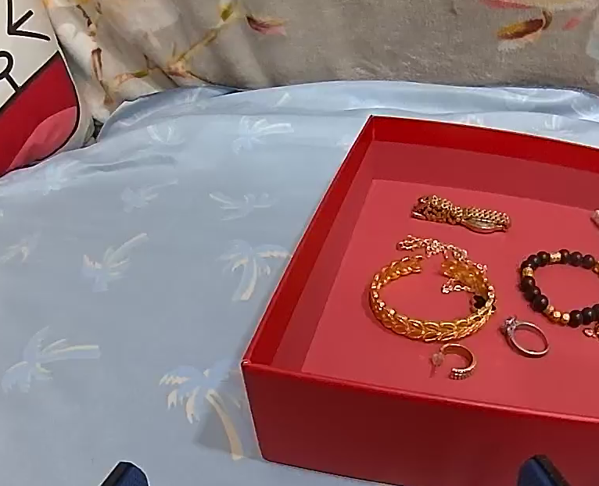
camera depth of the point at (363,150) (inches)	11.7
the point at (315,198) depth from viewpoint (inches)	12.8
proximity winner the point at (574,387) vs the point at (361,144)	point at (574,387)
